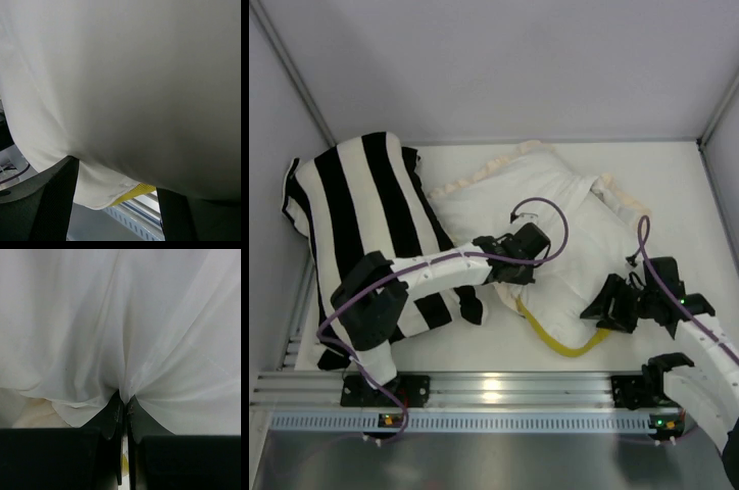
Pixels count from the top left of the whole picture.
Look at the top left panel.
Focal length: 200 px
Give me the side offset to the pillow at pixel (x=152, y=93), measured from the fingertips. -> right 1.6 cm
